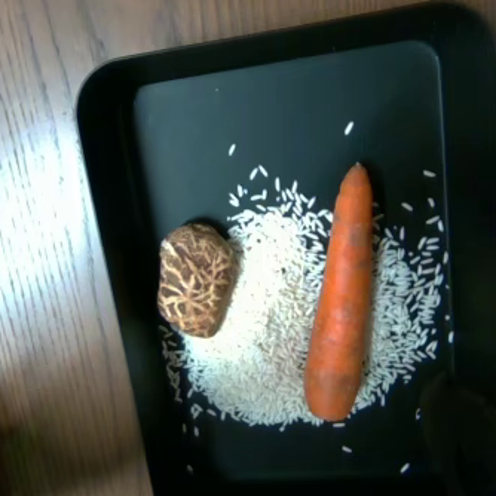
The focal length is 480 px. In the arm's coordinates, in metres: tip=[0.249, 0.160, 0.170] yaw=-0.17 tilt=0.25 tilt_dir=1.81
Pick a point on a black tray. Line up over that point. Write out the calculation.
Black tray: pixel (389, 70)
Spot straight below the gripper: (228, 220)
Error right in the picture ≈ 0.078 m
Error up in the picture ≈ 0.078 m
Picture right, in the arm's axes = (cos(yaw), sin(yaw)) = (cos(-0.17), sin(-0.17)) = (0.986, -0.169)
Picture up, in the arm's axes = (-sin(yaw), cos(yaw)) = (0.169, 0.986)
Move = error right × picture right + error up × picture up = 0.078 × (0.986, -0.169) + 0.078 × (0.169, 0.986) = (0.090, 0.064) m
Target = tip + move = (0.249, 0.160) + (0.090, 0.064) = (0.339, 0.224) m
Distance to move = √(0.090² + 0.064²) = 0.110 m
Already lined up (within 0.02 m)? 0.110 ≥ 0.02, so no
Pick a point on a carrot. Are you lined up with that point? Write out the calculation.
Carrot: pixel (339, 331)
Spot straight below the gripper: (228, 220)
Error right in the picture ≈ 0.060 m
Error up in the picture ≈ -0.052 m
Picture right, in the arm's axes = (cos(yaw), sin(yaw)) = (cos(-0.17), sin(-0.17)) = (0.986, -0.169)
Picture up, in the arm's axes = (-sin(yaw), cos(yaw)) = (0.169, 0.986)
Move = error right × picture right + error up × picture up = 0.060 × (0.986, -0.169) + (-0.052) × (0.169, 0.986) = (0.050, -0.061) m
Target = tip + move = (0.249, 0.160) + (0.050, -0.061) = (0.299, 0.099) m
Distance to move = √(0.050² + (-0.061)²) = 0.079 m
Lined up (within 0.02 m)? 0.079 ≥ 0.02, so no
